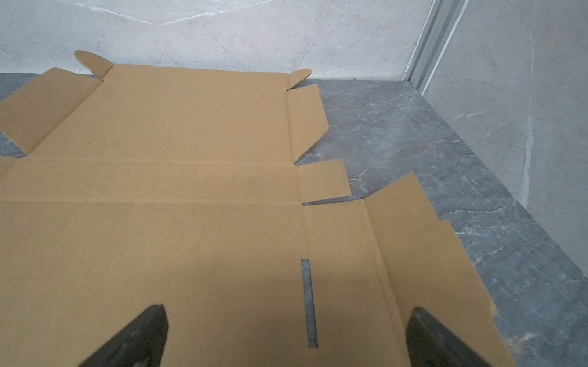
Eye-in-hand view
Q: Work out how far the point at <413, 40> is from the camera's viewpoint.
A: 430 millimeters
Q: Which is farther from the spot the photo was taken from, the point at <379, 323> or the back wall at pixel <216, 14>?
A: The back wall at pixel <216, 14>
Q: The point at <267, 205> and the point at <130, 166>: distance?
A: 147 millimeters
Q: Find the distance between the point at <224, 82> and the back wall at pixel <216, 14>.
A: 93 millimeters
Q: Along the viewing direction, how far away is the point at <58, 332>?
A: 153 millimeters
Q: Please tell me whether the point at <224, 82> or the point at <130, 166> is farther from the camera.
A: The point at <224, 82>
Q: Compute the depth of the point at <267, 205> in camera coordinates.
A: 233 millimeters
